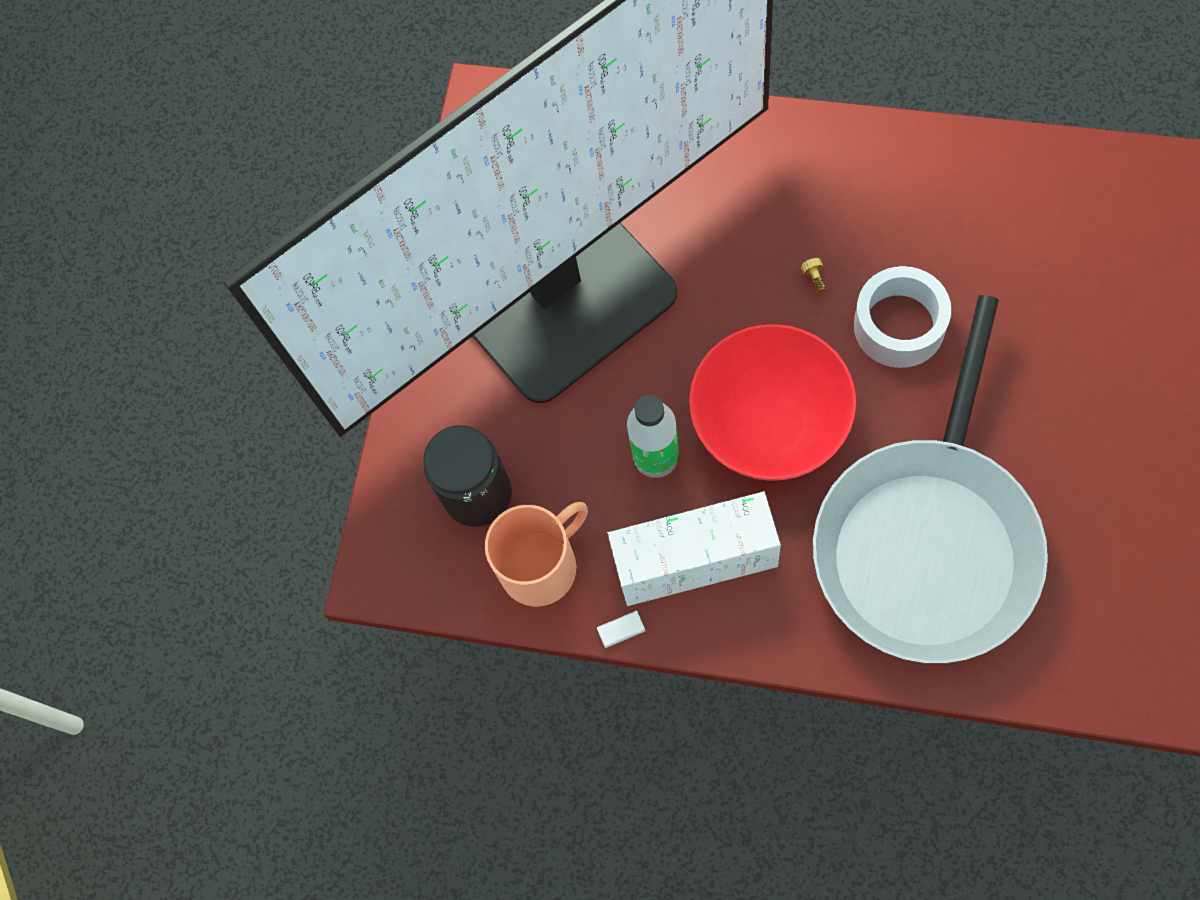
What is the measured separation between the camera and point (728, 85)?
1543 mm

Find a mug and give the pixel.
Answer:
(534,552)

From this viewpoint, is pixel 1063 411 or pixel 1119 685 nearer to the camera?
pixel 1119 685

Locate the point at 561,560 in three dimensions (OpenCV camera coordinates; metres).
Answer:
(-0.039, 0.113, 1.497)

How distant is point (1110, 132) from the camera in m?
1.714

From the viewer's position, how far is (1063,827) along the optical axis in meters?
2.122

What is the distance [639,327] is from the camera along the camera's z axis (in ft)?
5.488

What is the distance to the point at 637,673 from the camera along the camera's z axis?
7.371ft

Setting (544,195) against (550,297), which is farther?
(550,297)

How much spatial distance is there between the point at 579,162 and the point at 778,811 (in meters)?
1.119

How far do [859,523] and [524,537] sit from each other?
0.364 metres

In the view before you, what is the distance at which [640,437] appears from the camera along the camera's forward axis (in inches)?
59.76

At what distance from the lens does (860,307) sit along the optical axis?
1.616 meters

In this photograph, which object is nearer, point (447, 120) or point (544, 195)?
point (447, 120)

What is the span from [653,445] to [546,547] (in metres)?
0.178

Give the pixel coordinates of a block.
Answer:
(621, 629)

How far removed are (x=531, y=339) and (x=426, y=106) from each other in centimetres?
107.4

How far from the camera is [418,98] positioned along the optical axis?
102.96 inches

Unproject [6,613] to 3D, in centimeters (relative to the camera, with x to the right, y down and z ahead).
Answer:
(-95.7, 26.4, 236.4)
